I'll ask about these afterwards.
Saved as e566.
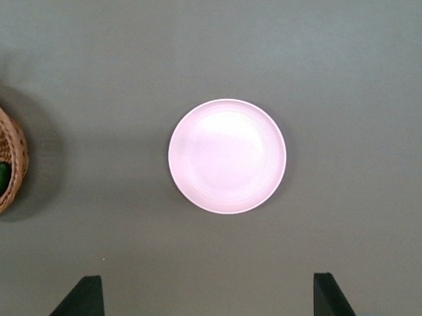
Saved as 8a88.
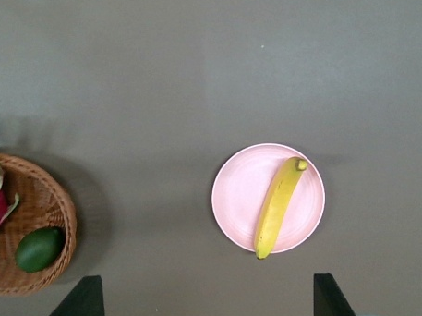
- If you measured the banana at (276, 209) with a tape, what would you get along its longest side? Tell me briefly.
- At its longest, the banana at (276, 209) measures roughly 0.182 m.
